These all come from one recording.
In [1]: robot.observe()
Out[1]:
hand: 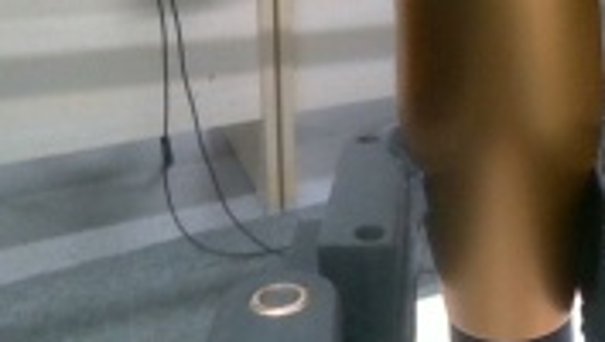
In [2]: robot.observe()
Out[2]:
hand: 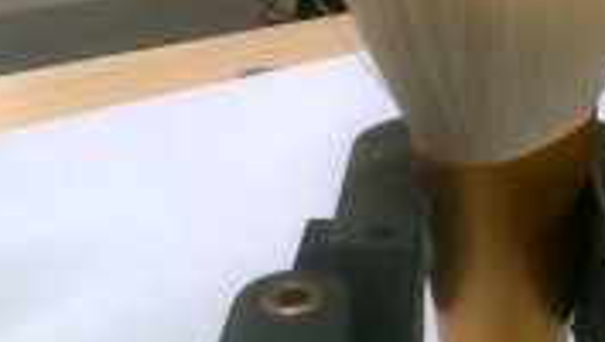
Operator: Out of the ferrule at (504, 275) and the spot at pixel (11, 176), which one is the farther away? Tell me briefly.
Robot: That's the spot at pixel (11, 176).
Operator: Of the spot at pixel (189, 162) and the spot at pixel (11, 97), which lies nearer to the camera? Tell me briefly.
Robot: That's the spot at pixel (189, 162).
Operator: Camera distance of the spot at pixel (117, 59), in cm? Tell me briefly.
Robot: The camera is 56 cm from the spot at pixel (117, 59).
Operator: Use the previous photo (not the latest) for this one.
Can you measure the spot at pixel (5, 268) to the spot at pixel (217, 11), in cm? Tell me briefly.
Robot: Estimated: 66 cm.
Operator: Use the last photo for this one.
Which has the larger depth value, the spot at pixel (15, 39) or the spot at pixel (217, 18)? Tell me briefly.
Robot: the spot at pixel (217, 18)
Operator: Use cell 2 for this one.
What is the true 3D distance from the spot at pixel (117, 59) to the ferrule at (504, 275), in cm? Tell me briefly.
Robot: Around 51 cm, point to point.
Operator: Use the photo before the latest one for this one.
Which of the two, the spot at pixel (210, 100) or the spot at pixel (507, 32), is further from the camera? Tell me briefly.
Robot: It would be the spot at pixel (210, 100).
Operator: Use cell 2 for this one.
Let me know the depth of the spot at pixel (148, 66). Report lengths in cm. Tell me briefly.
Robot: Somewhere near 55 cm.
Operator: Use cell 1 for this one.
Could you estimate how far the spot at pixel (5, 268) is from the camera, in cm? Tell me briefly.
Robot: 158 cm, roughly.
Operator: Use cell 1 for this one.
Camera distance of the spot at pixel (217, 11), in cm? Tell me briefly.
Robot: The depth is 142 cm.
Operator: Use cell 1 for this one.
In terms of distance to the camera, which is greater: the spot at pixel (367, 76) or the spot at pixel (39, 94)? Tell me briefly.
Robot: Probably the spot at pixel (367, 76).
